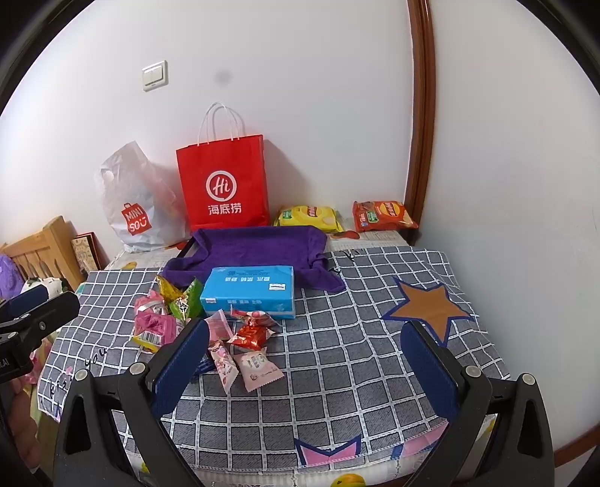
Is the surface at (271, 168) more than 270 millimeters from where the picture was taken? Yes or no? Yes
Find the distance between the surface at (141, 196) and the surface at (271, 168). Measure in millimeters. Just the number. 385
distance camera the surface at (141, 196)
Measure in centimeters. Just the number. 48.7
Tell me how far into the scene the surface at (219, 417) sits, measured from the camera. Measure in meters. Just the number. 0.231
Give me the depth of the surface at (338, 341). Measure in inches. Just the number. 13.5
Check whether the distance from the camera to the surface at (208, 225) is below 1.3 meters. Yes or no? Yes
